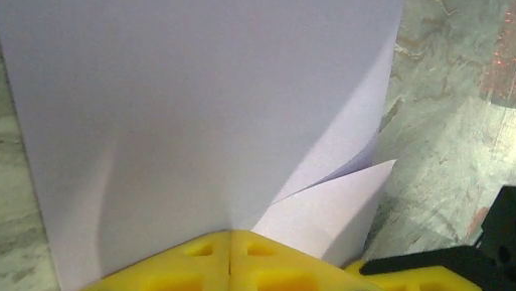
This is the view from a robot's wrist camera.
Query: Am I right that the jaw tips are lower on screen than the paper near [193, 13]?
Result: yes
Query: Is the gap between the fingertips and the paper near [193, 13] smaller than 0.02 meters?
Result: no
